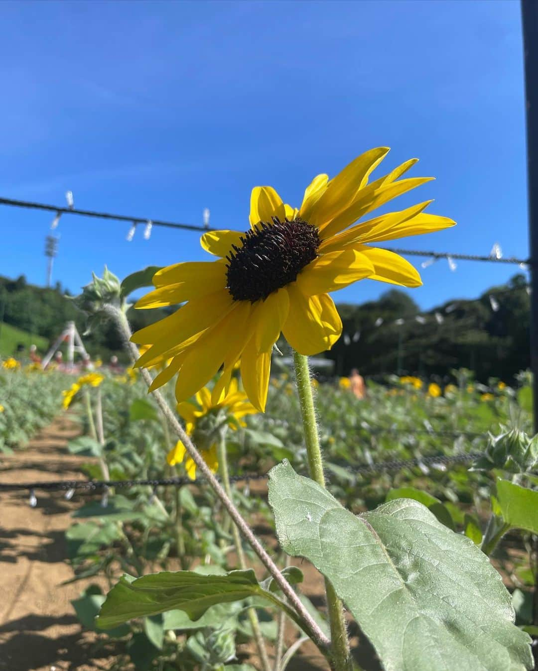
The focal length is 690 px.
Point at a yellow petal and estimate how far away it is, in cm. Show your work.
Position in the image: (370, 202)
Endpoints: (320, 232), (432, 177)
Apparent span = sqrt((432 - 320)^2 + (232 - 177)^2) = 125 px
Physical span ≈ 5.2 cm
Distance = focal length * physical span / apparent span = 690 * 5.2 / 125 = 28.7 cm
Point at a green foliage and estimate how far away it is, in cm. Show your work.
Position in the image: (175, 594)
Endpoints: (102, 605), (257, 582)
Apparent span = sqrt((257 - 102)^2 + (605 - 582)^2) = 157 px
Physical span ≈ 6.3 cm
Distance = focal length * physical span / apparent span = 690 * 6.3 / 157 = 27.7 cm
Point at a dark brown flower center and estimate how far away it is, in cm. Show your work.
Position in the image: (270, 258)
Endpoints: (227, 290), (314, 226)
Apparent span = sqrt((314 - 227)^2 + (290 - 226)^2) = 108 px
Physical span ≈ 4.8 cm
Distance = focal length * physical span / apparent span = 690 * 4.8 / 108 = 30.7 cm
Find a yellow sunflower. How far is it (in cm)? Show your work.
Position in the image: (280, 279)
Endpoints: (138, 364), (428, 179)
Apparent span = sqrt((428 - 138)^2 + (364 - 179)^2) = 344 px
Physical span ≈ 14.8 cm
Distance = focal length * physical span / apparent span = 690 * 14.8 / 344 = 29.7 cm
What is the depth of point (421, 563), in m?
0.226
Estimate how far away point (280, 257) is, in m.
0.301
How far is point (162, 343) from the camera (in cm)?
29.1
